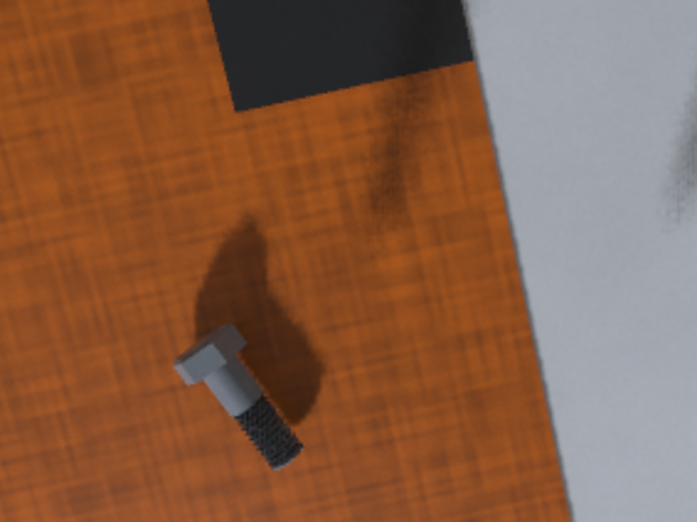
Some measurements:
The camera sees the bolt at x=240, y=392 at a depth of 137 millimeters.
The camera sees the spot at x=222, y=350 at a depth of 135 millimeters.
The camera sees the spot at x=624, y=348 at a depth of 142 millimeters.
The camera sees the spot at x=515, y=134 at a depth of 137 millimeters.
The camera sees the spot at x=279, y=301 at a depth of 142 millimeters.
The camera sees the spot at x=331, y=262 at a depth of 141 millimeters.
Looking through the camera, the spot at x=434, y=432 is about 144 millimeters away.
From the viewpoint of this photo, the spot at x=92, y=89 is 139 millimeters away.
